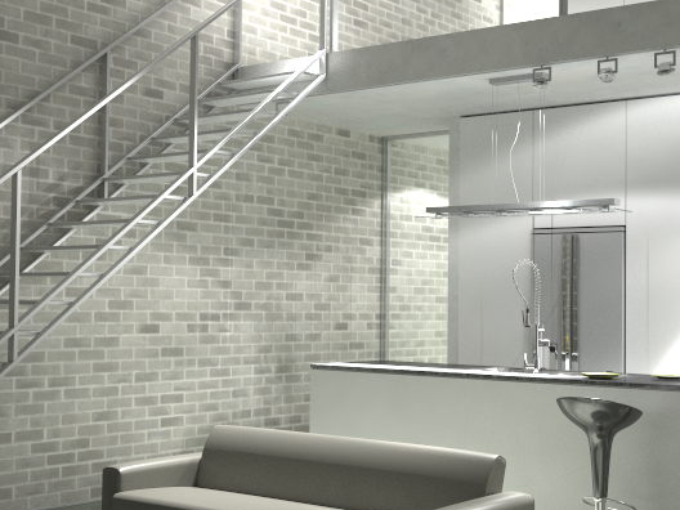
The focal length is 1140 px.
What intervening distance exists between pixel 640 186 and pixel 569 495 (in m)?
2.80

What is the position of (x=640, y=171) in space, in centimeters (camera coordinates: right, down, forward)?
(224, -62, 877)

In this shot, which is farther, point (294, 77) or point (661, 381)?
point (294, 77)

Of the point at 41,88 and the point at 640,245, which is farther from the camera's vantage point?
the point at 640,245

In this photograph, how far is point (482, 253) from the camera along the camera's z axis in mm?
9515

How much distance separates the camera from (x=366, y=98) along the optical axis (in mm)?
8885

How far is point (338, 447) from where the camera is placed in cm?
592

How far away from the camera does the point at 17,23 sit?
740 centimetres

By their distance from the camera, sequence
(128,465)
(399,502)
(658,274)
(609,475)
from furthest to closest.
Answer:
(658,274), (609,475), (128,465), (399,502)

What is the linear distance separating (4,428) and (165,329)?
1.61 meters

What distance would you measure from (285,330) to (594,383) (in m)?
3.39

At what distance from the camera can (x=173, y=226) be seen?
8569 millimetres

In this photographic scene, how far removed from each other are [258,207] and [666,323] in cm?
329

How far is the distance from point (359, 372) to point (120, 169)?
2247mm

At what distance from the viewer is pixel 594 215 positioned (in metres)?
8.97

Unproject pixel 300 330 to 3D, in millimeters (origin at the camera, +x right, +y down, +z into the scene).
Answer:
(-342, 649, 9840)

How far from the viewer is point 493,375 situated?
728 centimetres

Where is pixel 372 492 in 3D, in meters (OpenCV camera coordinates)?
(0.16, 1.18, 5.69)

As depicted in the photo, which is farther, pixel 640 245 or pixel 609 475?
pixel 640 245

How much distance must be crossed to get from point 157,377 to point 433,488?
342 cm

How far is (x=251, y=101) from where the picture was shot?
865cm

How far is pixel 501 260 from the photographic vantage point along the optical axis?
30.9ft

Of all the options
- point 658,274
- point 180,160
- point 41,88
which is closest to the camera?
point 41,88
